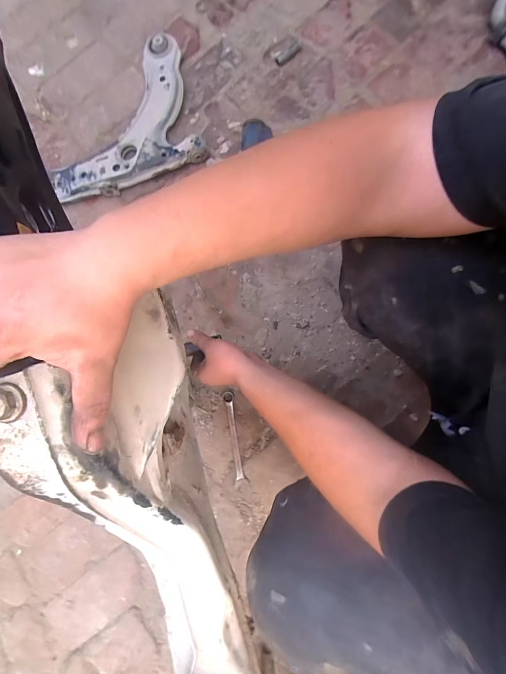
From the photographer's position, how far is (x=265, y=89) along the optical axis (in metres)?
0.745

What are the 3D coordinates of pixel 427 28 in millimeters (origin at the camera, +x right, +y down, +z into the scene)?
(408, -724, 728)

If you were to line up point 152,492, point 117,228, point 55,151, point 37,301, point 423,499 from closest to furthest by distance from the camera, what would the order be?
point 37,301
point 117,228
point 423,499
point 152,492
point 55,151

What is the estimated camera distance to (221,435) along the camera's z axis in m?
0.696

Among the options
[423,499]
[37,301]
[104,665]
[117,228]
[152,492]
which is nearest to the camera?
[37,301]

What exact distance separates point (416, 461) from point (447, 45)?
97.0 centimetres

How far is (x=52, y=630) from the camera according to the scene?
2.191 feet

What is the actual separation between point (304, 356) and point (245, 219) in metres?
0.512

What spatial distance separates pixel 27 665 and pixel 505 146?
1.138 meters

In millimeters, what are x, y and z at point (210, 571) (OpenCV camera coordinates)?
(-49, 269, 357)

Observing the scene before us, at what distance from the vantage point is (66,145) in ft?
2.501

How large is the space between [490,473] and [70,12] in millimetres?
1243

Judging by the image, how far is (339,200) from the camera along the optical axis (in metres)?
0.234

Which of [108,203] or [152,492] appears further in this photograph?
[108,203]

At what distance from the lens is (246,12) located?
0.760 meters

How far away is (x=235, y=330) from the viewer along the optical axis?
2.361 ft

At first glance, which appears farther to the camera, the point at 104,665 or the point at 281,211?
the point at 104,665

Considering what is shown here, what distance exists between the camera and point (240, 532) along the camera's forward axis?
682mm

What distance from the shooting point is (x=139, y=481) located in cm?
26.9

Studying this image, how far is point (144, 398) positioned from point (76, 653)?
30.53 inches

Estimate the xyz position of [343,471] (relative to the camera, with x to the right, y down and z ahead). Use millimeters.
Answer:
(92, 137, 318)

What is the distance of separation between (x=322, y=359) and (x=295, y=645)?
1.617 feet

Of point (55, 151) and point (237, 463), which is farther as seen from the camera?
point (55, 151)
